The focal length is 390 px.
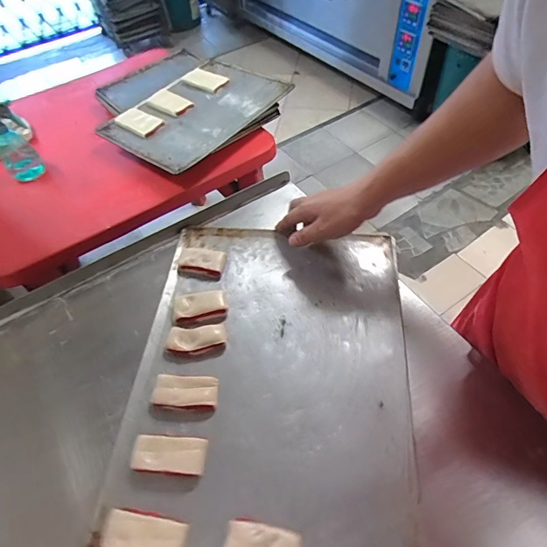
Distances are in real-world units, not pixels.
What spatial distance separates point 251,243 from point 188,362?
8.20 inches

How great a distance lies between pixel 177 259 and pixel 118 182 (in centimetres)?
51.7

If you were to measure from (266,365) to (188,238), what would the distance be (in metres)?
0.25

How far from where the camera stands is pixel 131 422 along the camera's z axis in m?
0.45

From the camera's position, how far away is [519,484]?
400 mm

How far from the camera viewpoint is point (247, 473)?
0.41m

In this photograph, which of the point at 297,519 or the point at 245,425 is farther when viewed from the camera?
the point at 245,425

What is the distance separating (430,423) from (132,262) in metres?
0.47

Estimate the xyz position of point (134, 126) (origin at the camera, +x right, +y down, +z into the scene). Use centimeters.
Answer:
(-37.5, -39.6, 103.8)

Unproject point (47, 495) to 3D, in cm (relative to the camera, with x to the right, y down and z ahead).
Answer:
(-25.0, 24.5, 42.6)

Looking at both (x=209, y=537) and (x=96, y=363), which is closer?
(x=209, y=537)

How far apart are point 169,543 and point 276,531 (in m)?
0.10

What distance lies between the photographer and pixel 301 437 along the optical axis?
1.400ft

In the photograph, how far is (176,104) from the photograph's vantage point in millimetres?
1079

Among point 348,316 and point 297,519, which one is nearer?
point 297,519

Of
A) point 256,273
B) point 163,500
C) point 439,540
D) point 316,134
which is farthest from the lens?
point 316,134

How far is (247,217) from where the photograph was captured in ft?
2.15

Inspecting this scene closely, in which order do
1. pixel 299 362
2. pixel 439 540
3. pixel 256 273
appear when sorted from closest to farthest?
pixel 439 540 → pixel 299 362 → pixel 256 273

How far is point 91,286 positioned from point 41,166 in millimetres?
697

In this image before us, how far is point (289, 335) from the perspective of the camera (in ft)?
1.66

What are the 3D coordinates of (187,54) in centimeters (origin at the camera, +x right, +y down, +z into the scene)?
(-29.0, -74.0, 130.1)

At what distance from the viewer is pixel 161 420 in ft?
1.48

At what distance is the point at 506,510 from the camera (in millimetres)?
385
